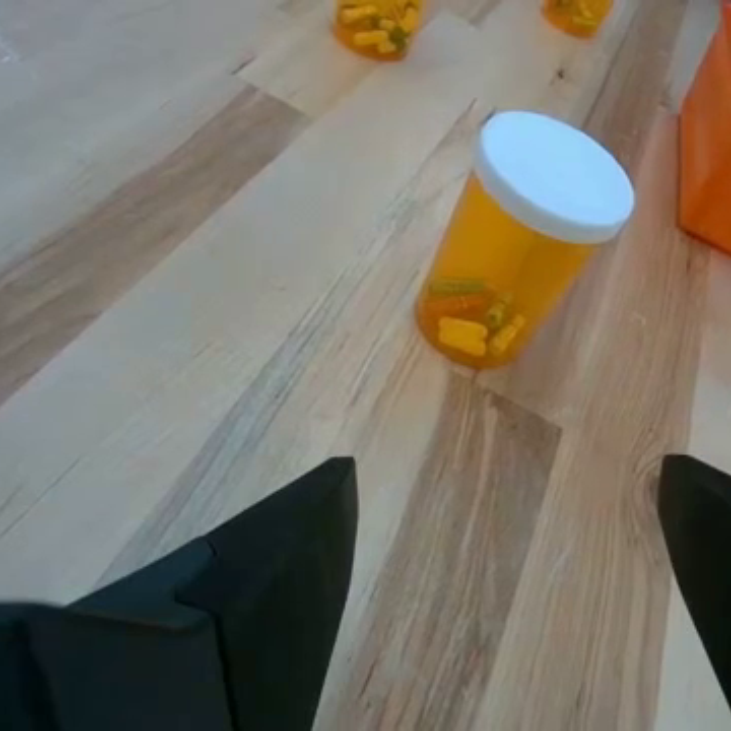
The pill bottle located at [547, 200] is approximately 4 centimeters in width.
The pill bottle located at [547, 200] is at a depth of 16 centimeters.
The real-world length of the pill bottle located at [547, 200] comes to approximately 8 centimeters.
